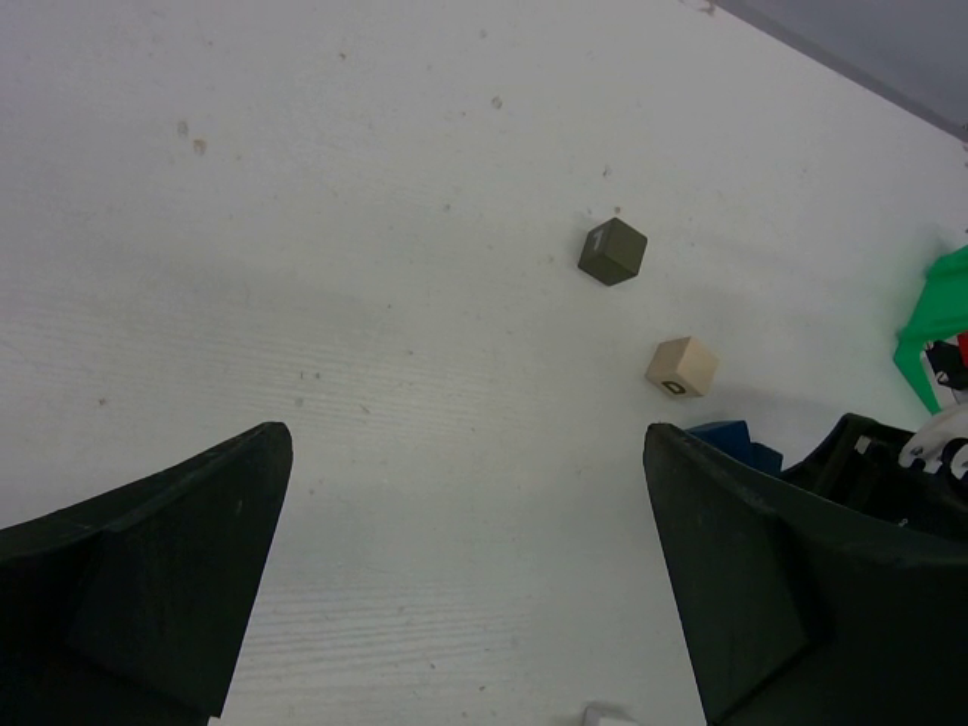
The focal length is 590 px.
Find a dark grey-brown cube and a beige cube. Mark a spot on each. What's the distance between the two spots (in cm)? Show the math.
Dark grey-brown cube: at (613, 250), depth ≈ 37.1 cm
Beige cube: at (684, 363), depth ≈ 38.5 cm
Offset across the image ≈ 8.7 cm
Depth offset = 38.5 − 37.1 = 1.4 cm
Total distance = √(offset across the image² + depth offset²) = √(8.7² + 1.4²) = 8.8 cm
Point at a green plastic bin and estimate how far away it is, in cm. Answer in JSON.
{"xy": [940, 318], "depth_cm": 53.3}
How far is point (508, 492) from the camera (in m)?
0.348
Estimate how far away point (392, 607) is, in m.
0.309
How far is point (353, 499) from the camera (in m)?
0.307
